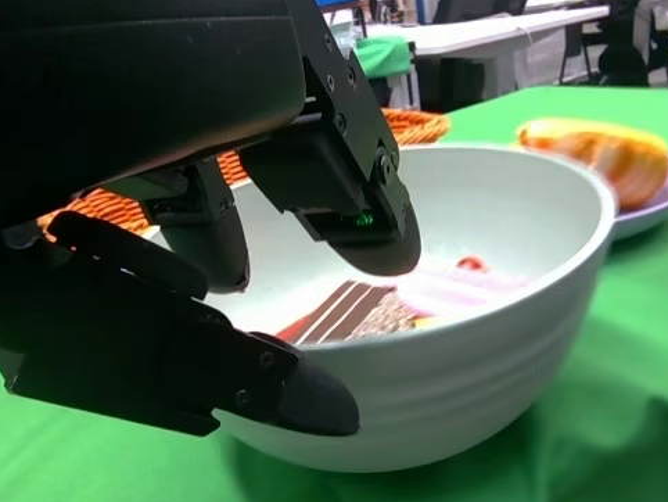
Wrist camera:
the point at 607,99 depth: 708 millimetres
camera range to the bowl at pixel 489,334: 172 millimetres
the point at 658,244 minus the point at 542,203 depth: 78 millimetres
